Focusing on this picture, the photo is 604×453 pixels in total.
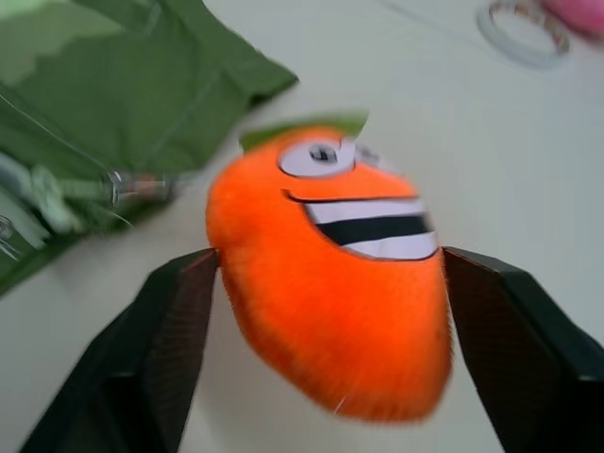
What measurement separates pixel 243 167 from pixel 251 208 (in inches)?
0.72

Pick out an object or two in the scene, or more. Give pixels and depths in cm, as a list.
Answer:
- orange plush toy (330, 284): 8.4 cm

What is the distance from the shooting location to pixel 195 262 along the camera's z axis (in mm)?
86

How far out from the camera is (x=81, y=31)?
0.213 metres

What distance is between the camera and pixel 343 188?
10.5 centimetres

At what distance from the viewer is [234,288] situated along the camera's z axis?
9.4 cm

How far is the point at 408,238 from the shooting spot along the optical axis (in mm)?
95

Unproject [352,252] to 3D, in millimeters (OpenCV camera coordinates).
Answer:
(13, 6, 89)

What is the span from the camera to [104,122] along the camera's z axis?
184 mm

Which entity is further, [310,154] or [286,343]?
[310,154]

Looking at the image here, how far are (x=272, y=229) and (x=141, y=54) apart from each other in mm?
177

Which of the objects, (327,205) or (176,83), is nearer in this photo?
(327,205)

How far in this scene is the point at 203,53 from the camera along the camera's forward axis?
0.226 meters

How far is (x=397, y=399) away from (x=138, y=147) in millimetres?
163

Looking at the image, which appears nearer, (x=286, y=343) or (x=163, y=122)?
(x=286, y=343)

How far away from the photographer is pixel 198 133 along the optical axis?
0.652ft

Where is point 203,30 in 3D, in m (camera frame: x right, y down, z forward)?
(-0.060, -0.124, 0.235)
